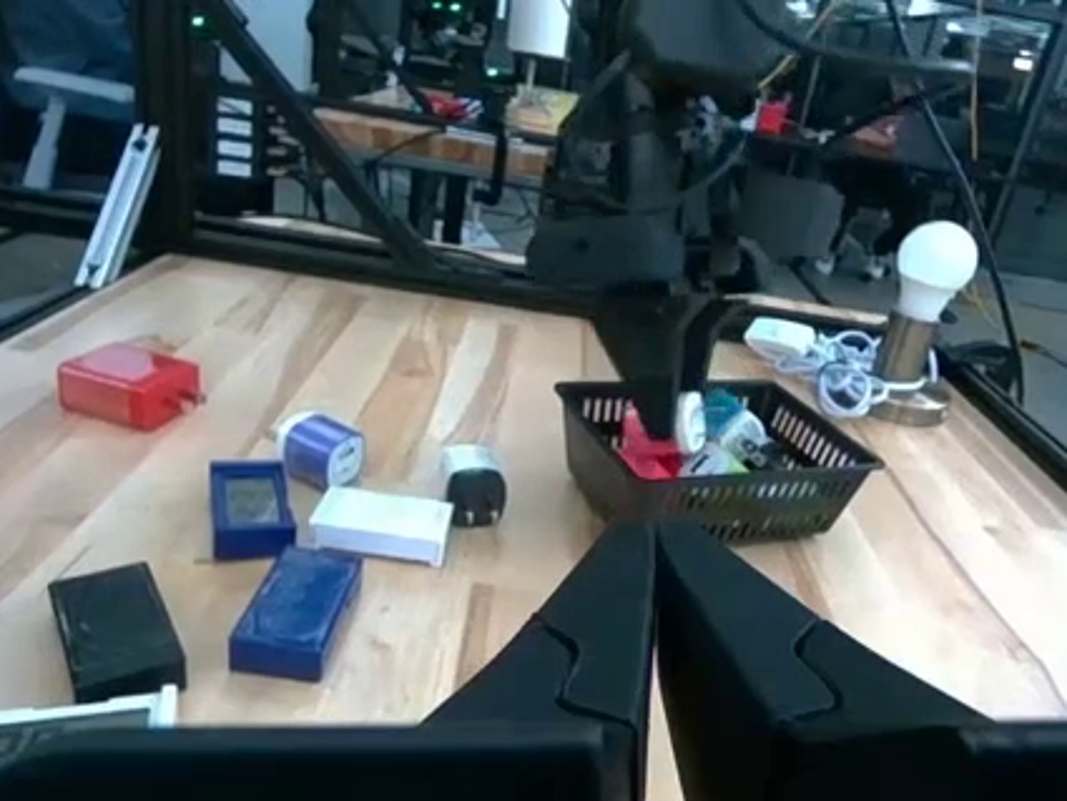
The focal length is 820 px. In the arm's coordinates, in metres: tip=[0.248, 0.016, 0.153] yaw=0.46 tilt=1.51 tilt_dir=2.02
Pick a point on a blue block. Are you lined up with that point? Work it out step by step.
Blue block: at (279, 644)
Going straight down, the gripper lands: below the picture
Offset right in the picture: about -0.107 m
Offset up in the picture: about 0.148 m
Picture right, in the arm's axes = (cos(yaw), sin(yaw)) = (cos(0.46), sin(0.46)) = (0.896, 0.444)
Picture up, in the arm's axes = (-sin(yaw), cos(yaw)) = (-0.444, 0.896)
Move = offset right * picture right + offset up * picture up = -0.107 * (0.896, 0.444) + 0.148 * (-0.444, 0.896) = (-0.162, 0.085) m
New position = tip + move = (0.248, 0.016) + (-0.162, 0.085) = (0.086, 0.101) m
Length of the move = sqrt((-0.162)^2 + 0.085^2) = 0.183 m
Lined up (within 0.02 m)? 0.183 >= 0.02, so no
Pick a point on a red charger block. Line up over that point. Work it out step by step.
Red charger block: at (129, 385)
Going straight down, the gripper lands: below the picture
Offset right in the picture: about -0.246 m
Offset up in the picture: about 0.316 m
Picture right, in the arm's axes = (cos(yaw), sin(yaw)) = (cos(0.46), sin(0.46)) = (0.896, 0.444)
Picture up, in the arm's axes = (-sin(yaw), cos(yaw)) = (-0.444, 0.896)
Move = offset right * picture right + offset up * picture up = -0.246 * (0.896, 0.444) + 0.316 * (-0.444, 0.896) = (-0.361, 0.174) m
New position = tip + move = (0.248, 0.016) + (-0.361, 0.174) = (-0.113, 0.190) m
Length of the move = sqrt((-0.361)^2 + 0.174^2) = 0.401 m
Lined up before moving (within 0.02 m)? 0.401 >= 0.02, so no
